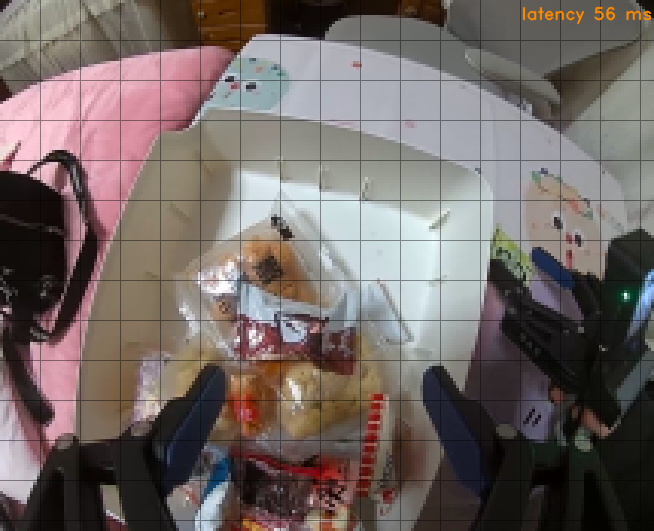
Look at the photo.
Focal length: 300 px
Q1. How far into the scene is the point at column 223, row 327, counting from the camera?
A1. 20.1 cm

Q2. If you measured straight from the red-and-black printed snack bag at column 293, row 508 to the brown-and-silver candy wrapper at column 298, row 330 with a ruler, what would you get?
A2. 12.6 cm

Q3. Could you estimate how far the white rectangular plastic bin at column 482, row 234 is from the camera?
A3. 18.2 cm

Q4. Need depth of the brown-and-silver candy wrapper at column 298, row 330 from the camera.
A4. 17.5 cm

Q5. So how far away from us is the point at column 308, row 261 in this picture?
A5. 21.6 cm

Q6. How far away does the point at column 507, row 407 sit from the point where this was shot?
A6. 23.4 cm

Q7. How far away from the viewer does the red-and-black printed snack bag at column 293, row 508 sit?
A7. 15.0 cm

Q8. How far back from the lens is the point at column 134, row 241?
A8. 18.8 cm

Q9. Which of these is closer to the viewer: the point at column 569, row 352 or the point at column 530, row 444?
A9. the point at column 530, row 444

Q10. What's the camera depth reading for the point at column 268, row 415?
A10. 18.2 cm

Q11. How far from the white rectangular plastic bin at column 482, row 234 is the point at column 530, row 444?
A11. 15.0 cm

